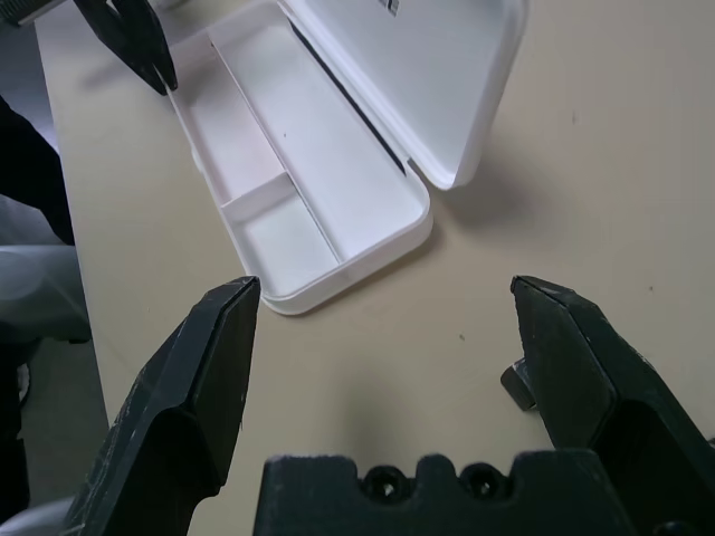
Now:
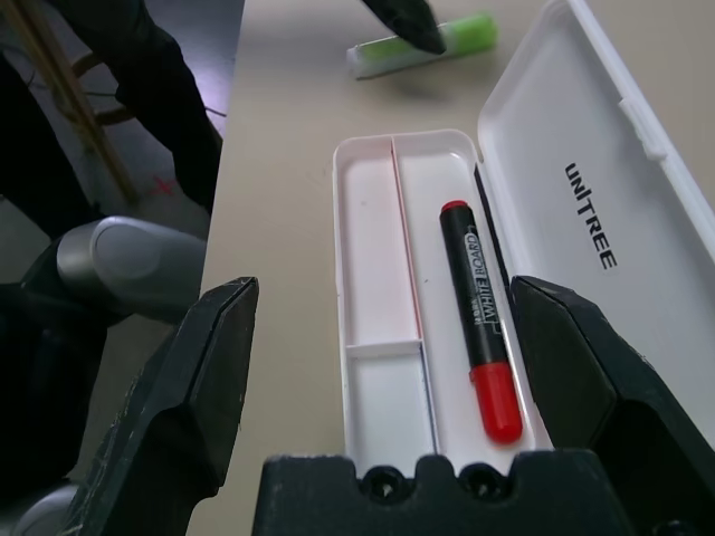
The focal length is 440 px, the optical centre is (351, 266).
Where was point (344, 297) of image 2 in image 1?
[209, 175]
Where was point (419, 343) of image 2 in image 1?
[286, 175]
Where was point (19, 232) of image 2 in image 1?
out of view
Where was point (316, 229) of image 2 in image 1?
[165, 136]
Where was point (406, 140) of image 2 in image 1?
[223, 34]
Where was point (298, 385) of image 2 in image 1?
[192, 262]
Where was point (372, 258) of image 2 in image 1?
[225, 136]
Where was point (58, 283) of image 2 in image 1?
out of view
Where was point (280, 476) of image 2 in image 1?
on the gripper
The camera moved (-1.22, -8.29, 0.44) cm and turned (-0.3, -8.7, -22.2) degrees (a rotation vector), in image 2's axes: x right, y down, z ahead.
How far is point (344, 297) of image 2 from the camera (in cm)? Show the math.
In image 1: (209, 175)
Lens distortion: small
Corrected for the turn = (209, 175) rotated by (0.3, 8.7, 22.2) degrees = (322, 142)
Disparity in y = 142 - 297 = -155 px
Pixels from centre = 142 - 266 = -124 px
Depth = (focal length * move down - pixels from centre * move ahead) / disparity = (440 * (-8.29) - (-124) * 0.44) / (-155) = (-3647.6 - (-54.56)) / (-155) = -3593.04 / (-155) = 23.2 cm
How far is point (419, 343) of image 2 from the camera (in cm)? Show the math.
In image 1: (286, 175)
Lens distortion: small
Corrected for the turn = (286, 175) rotated by (0.3, 8.7, 22.2) degrees = (391, 168)
Disparity in y = 168 - 343 = -175 px
Pixels from centre = 168 - 266 = -98 px
Depth = (focal length * move down - pixels from centre * move ahead) / disparity = (440 * (-8.29) - (-98) * 0.44) / (-175) = (-3647.6 - (-43.12)) / (-175) = -3604.48 / (-175) = 20.6 cm
